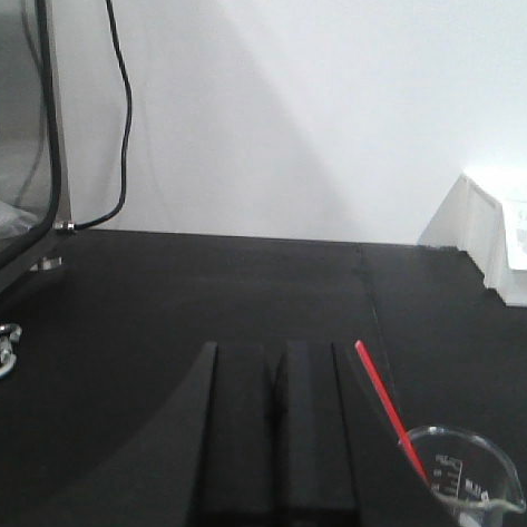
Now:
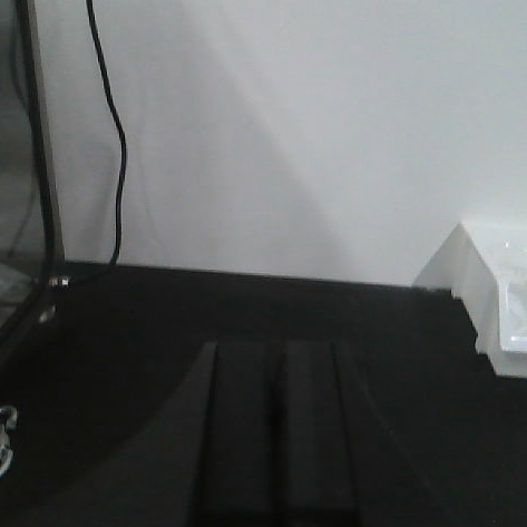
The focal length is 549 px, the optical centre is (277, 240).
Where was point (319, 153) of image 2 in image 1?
[320, 107]
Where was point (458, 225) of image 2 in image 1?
[460, 176]
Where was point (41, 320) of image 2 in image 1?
[46, 265]
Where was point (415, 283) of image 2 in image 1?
[419, 241]
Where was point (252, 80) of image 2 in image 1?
[254, 35]
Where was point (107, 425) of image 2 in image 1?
[113, 338]
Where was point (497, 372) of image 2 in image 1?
[506, 302]
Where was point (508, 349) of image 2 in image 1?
[517, 268]
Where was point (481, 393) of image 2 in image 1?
[492, 317]
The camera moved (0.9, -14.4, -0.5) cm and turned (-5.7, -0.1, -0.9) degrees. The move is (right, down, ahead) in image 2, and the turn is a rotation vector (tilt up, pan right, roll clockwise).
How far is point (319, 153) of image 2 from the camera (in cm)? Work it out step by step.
Same point in image 1: (320, 107)
Lens distortion: small
Without the rotation = (320, 107) rotated by (5.7, 0.1, 0.9) degrees = (325, 48)
Disparity in y = 48 - 153 = -105 px
Pixels from centre = 48 - 240 = -192 px
Depth = (focal length * move down - pixels from centre * move ahead) / disparity = (549 * (-14.4) - (-192) * (-0.5)) / (-105) = (-7905.6 - 96) / (-105) = -8001.6 / (-105) = 76.2 cm
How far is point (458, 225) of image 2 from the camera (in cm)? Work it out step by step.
Same point in image 1: (460, 176)
Lens distortion: small
Without the rotation = (460, 176) rotated by (5.7, 0.1, 0.9) degrees = (466, 123)
Disparity in y = 123 - 225 = -102 px
Pixels from centre = 123 - 240 = -117 px
Depth = (focal length * move down - pixels from centre * move ahead) / disparity = (549 * (-14.4) - (-117) * (-0.5)) / (-102) = (-7905.6 - 58.5) / (-102) = -7964.1 / (-102) = 78.1 cm
